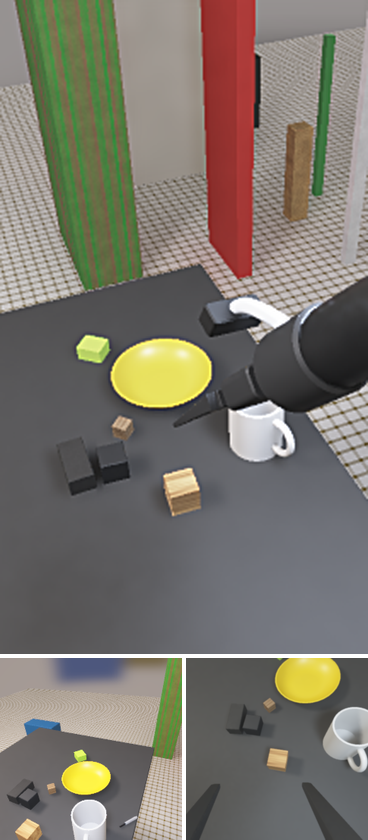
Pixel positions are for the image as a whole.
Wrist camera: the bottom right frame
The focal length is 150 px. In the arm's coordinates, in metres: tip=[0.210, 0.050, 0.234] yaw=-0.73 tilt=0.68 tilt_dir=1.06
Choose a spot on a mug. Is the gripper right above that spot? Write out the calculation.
Mug: pixel (352, 732)
Going straight down, the gripper lands at: (279, 795)
Offset right in the picture: about 0.173 m
Offset up in the picture: about 0.132 m
Picture right, in the arm's axes = (cos(yaw), sin(yaw)) = (cos(-0.73), sin(-0.73)) = (0.745, -0.667)
Picture up, in the arm's axes = (-sin(yaw), cos(yaw)) = (0.667, 0.745)
Move = offset right * picture right + offset up * picture up = 0.173 * (0.745, -0.667) + 0.132 * (0.667, 0.745) = (0.217, -0.017) m
New position = tip + move = (0.210, 0.050) + (0.217, -0.017) = (0.427, 0.033) m
Length of the move = sqrt(0.217^2 + (-0.017)^2) = 0.218 m
Lined up (within 0.02 m)? 0.218 >= 0.02, so no
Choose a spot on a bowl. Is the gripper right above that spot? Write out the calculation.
Bowl: pixel (307, 679)
Going straight down, the gripper lands at: (279, 795)
Offset right in the picture: about 0.094 m
Offset up in the picture: about 0.304 m
Picture right, in the arm's axes = (cos(yaw), sin(yaw)) = (cos(-0.73), sin(-0.73)) = (0.745, -0.667)
Picture up, in the arm's axes = (-sin(yaw), cos(yaw)) = (0.667, 0.745)
Move = offset right * picture right + offset up * picture up = 0.094 * (0.745, -0.667) + 0.304 * (0.667, 0.745) = (0.273, 0.164) m
New position = tip + move = (0.210, 0.050) + (0.273, 0.164) = (0.483, 0.214) m
Length of the move = sqrt(0.273^2 + 0.164^2) = 0.318 m
Lined up (within 0.02 m)? 0.318 >= 0.02, so no
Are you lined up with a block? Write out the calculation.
Block: pixel (277, 760)
Going straight down, the gripper lands at: (279, 795)
Offset right in the picture: about 0.002 m
Offset up in the picture: about 0.071 m
Picture right, in the arm's axes = (cos(yaw), sin(yaw)) = (cos(-0.73), sin(-0.73)) = (0.745, -0.667)
Picture up, in the arm's axes = (-sin(yaw), cos(yaw)) = (0.667, 0.745)
Move = offset right * picture right + offset up * picture up = 0.002 * (0.745, -0.667) + 0.071 * (0.667, 0.745) = (0.049, 0.052) m
New position = tip + move = (0.210, 0.050) + (0.049, 0.052) = (0.259, 0.102) m
Length of the move = sqrt(0.049^2 + 0.052^2) = 0.071 m
Lined up (within 0.02 m)? 0.071 >= 0.02, so no
